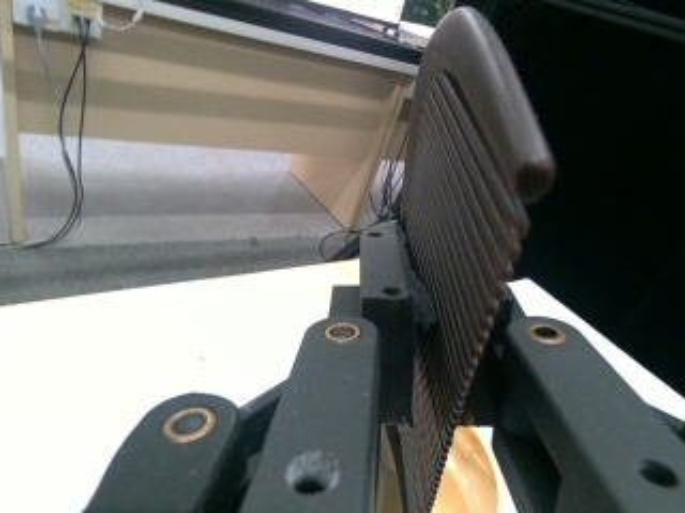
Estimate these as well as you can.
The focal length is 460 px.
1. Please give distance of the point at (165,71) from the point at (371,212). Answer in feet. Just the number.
3.1
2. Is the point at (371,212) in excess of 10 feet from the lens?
nope
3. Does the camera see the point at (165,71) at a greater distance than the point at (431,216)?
yep
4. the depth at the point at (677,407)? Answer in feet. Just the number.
1.4
